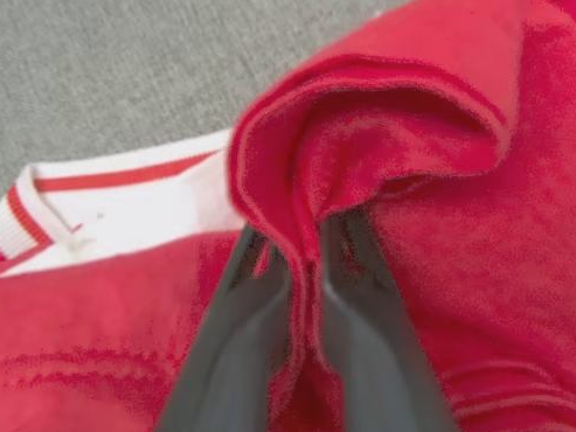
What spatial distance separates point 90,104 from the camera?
0.137 m

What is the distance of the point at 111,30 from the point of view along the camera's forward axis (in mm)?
136

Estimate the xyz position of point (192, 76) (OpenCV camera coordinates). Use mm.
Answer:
(-22, -33, 131)

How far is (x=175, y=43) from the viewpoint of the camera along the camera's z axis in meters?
0.133

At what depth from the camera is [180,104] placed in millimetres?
132

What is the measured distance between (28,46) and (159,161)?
0.048m

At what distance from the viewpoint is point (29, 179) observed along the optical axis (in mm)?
135

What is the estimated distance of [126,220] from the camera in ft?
0.404

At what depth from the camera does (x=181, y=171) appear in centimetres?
12.8

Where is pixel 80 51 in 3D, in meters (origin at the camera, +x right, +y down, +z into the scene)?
(-0.051, -0.040, 0.138)

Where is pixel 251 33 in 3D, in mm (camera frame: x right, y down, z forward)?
(-9, -42, 129)

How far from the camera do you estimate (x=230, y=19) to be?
0.427ft

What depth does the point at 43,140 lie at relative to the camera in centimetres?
13.9
